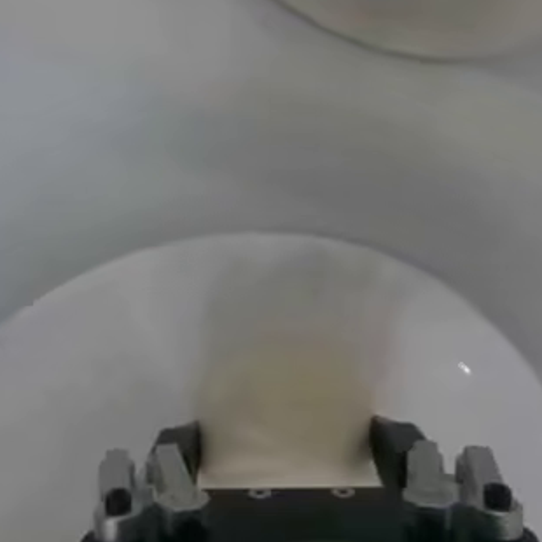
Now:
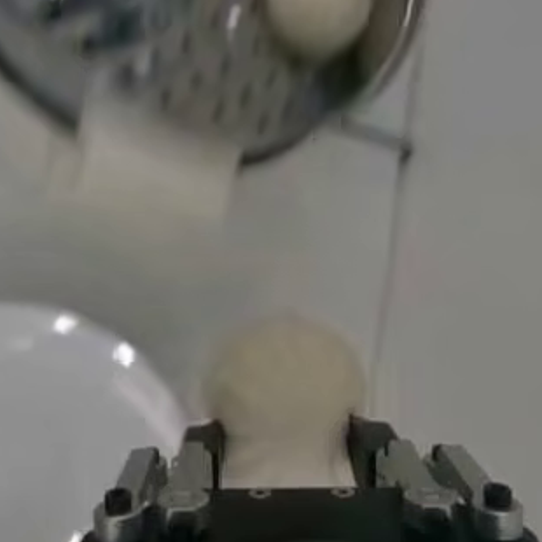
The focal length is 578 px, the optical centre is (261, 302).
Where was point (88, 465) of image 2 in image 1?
hidden
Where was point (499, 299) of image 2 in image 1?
out of view
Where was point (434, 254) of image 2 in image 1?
out of view
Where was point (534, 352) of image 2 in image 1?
out of view
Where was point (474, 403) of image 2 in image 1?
out of view
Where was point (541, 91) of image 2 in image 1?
out of view
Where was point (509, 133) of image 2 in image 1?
out of view
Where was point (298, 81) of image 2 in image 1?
out of view
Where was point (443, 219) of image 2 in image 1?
out of view
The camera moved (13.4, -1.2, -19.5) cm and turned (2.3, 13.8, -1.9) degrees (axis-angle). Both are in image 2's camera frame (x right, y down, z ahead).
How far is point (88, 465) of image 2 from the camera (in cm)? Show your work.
Same point in image 1: hidden, so can't triangulate
Estimated depth ≈ 45.3 cm
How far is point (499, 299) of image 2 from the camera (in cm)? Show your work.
Same point in image 1: out of view, so can't triangulate
Estimated depth ≈ 60.2 cm
